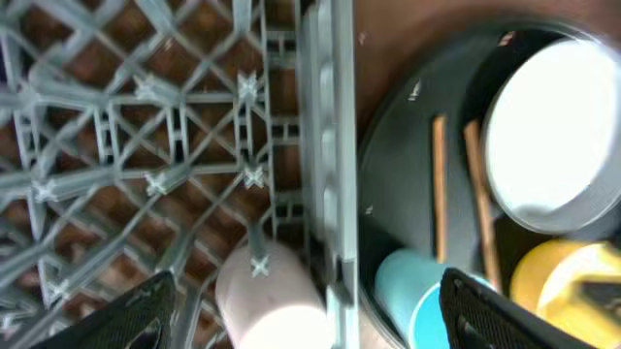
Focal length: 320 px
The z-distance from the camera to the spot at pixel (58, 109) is 224 millimetres.
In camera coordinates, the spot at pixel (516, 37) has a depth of 304 millimetres.
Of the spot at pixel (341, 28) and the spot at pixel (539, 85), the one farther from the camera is the spot at pixel (539, 85).
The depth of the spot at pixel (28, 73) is 218 millimetres.
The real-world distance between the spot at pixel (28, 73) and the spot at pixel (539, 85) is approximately 441 millimetres.
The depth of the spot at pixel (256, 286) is 199 millimetres.
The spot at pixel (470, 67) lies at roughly 300 millimetres from the camera.
